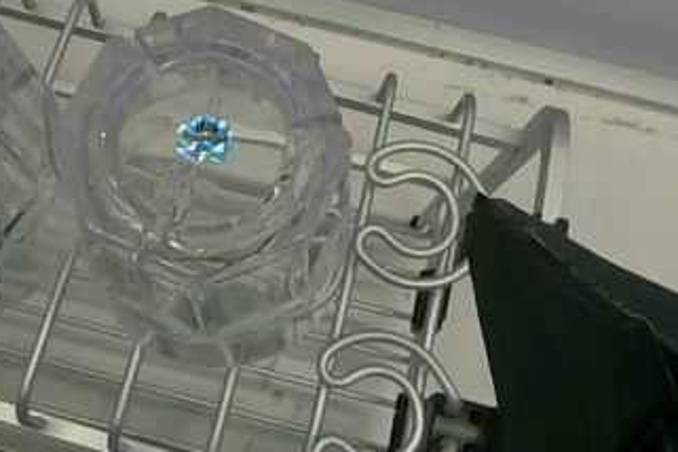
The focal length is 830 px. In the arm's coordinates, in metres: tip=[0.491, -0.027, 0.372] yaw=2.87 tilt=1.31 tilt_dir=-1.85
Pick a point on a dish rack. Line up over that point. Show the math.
Dish rack: at (68, 389)
Where the gripper would land: (222, 368)
Offset right in the image ≈ -0.088 m
Offset up in the image ≈ 0.029 m (as if seen from straight overhead; perspective puts the point's pixel below the landing spot)
Image right, in the arm's axes = (cos(yaw), sin(yaw)) = (cos(2.87), sin(2.87)) = (-0.963, 0.268)
Image up, in the arm's axes = (-sin(yaw), cos(yaw)) = (-0.268, -0.963)
Move = offset right × image right + offset up × image up = -0.088 × (-0.963, 0.268) + 0.029 × (-0.268, -0.963) = (0.077, -0.052) m
New position = tip + move = (0.491, -0.027) + (0.077, -0.052) = (0.568, -0.079) m
Length of the move = √(0.077² + (-0.052)²) = 0.093 m
Lined up already (within 0.02 m)? 0.093 ≥ 0.02, so no
